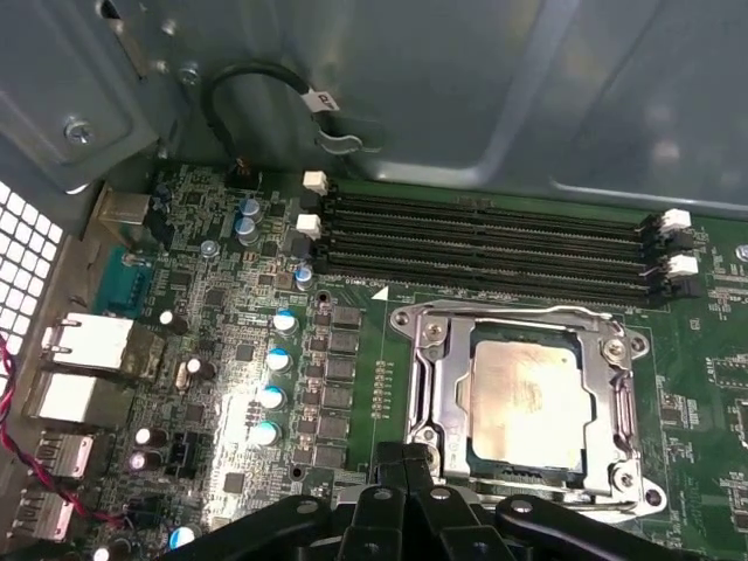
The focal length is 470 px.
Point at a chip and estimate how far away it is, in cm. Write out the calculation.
Location: (344, 341)
Edges: (330, 341), (358, 343)
Span in pixels = sqrt((358 - 330)**2 + (343 - 341)**2) = 28 px
True span ~ 1.0 cm
Distance from the camera = focal length * true span / span in pixels = 470 * 1.0 / 28 = 16.8 cm
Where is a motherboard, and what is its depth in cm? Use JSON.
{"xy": [286, 402], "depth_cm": 17.1}
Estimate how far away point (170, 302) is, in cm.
18.4
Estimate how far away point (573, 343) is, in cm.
17.8
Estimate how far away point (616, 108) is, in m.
0.16
